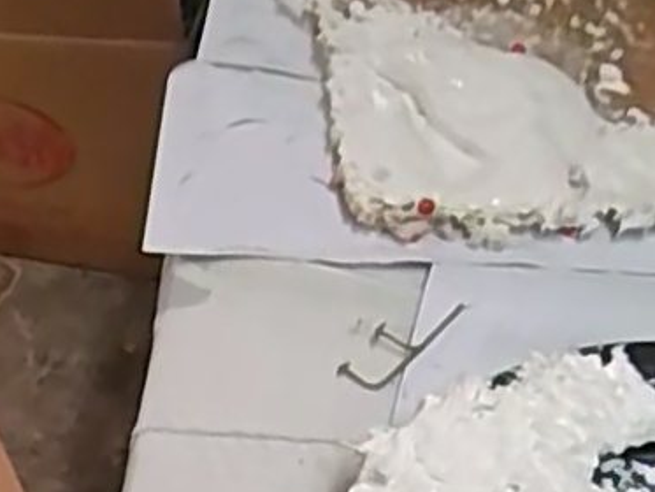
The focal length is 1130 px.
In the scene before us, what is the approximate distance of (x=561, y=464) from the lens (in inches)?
16.92

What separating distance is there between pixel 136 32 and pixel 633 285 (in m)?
0.69

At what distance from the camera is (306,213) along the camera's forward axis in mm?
552

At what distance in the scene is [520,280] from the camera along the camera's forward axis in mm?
530

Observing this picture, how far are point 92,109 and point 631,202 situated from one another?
2.414 feet

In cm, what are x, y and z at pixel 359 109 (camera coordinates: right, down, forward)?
(1.6, -6.9, 58.5)

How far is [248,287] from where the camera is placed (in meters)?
0.52

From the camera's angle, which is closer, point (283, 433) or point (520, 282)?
point (283, 433)

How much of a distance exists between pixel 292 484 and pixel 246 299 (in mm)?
98

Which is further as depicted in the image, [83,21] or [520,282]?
[83,21]

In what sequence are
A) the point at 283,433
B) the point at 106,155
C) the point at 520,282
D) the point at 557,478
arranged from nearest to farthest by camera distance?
1. the point at 557,478
2. the point at 283,433
3. the point at 520,282
4. the point at 106,155

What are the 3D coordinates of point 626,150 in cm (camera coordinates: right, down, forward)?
(14.8, -4.7, 58.5)

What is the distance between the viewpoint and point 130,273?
1.36m

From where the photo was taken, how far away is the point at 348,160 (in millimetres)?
554

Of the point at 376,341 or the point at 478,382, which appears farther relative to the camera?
the point at 376,341

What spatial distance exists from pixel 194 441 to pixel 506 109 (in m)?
0.23

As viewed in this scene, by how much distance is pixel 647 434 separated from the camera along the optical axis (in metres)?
0.45

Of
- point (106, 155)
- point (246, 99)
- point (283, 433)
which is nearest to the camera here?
point (283, 433)

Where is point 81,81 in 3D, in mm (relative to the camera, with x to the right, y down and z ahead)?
(-250, -167, 1142)

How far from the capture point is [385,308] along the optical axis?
1.677 ft

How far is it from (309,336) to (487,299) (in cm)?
8.2

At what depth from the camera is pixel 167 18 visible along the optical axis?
1.10 metres

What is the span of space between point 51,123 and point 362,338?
2.607 feet
